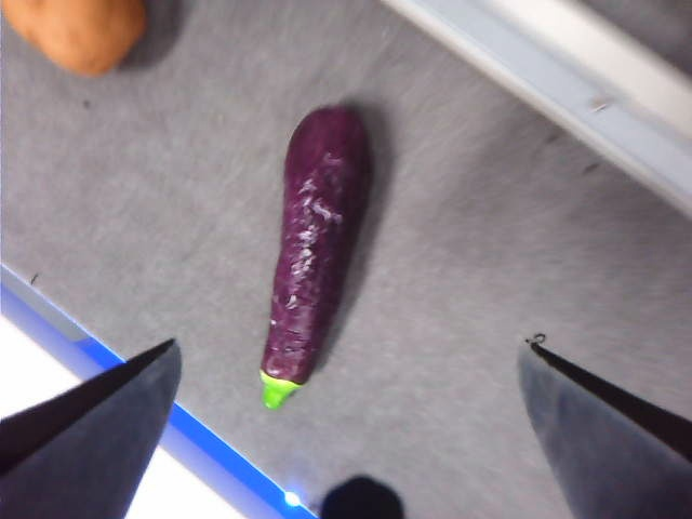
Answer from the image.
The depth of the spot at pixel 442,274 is 26.8 centimetres.
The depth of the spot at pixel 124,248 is 29.1 centimetres.
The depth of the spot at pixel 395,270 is 27.2 centimetres.
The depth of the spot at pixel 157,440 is 10.8 centimetres.
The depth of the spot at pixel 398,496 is 28.8 centimetres.
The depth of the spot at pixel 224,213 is 28.0 centimetres.
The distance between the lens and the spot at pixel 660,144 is 20.8 centimetres.
